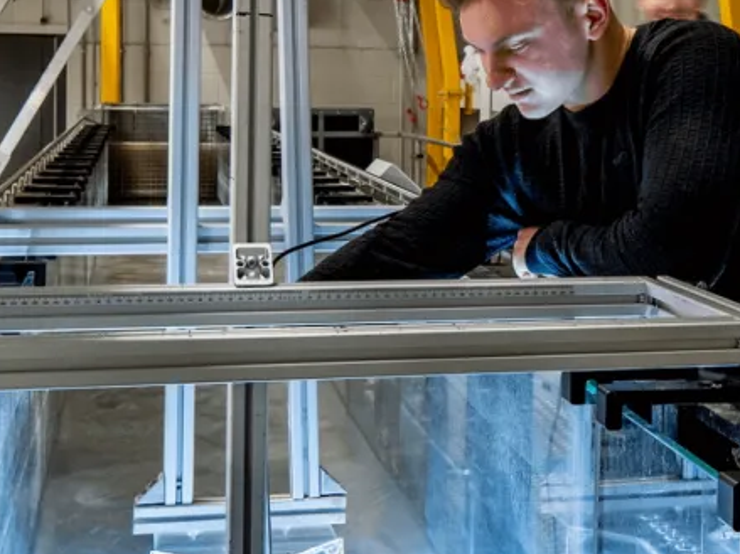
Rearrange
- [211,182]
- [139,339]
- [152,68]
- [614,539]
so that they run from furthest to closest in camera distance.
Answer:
[152,68] → [211,182] → [614,539] → [139,339]

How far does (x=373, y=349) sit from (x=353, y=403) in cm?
224

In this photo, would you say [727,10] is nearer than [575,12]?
No

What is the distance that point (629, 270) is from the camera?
127cm

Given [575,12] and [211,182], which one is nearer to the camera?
[575,12]

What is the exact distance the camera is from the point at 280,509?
6.81 feet

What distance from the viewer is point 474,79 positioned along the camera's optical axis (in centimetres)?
459

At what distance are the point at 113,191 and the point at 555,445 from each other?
288 cm

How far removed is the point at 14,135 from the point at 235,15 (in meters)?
2.31

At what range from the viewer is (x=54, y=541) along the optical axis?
6.78ft

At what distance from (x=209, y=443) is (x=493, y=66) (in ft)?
5.53

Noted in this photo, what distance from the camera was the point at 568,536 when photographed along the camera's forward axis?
1479 millimetres

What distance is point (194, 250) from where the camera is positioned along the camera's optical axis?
2.02m

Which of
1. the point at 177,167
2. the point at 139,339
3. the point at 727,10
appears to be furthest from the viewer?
the point at 727,10

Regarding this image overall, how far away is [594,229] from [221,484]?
137cm

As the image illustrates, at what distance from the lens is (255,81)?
132 cm

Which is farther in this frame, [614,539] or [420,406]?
[420,406]

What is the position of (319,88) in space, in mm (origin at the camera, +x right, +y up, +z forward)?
(-345, 1284, 7479)

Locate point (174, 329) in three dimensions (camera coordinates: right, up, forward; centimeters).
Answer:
(-15, -4, 83)

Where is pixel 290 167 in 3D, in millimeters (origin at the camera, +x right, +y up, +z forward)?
(-144, 198, 1991)

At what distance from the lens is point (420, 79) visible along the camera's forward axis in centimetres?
729

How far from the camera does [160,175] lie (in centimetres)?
433

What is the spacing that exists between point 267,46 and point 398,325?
56 centimetres
